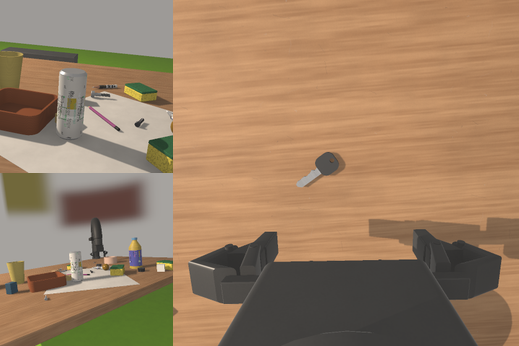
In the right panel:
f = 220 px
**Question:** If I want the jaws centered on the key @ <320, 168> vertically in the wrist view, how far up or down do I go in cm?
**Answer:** 4.8 cm up

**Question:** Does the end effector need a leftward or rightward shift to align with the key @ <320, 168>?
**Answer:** left

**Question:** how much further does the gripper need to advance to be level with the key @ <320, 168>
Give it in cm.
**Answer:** 3.9 cm

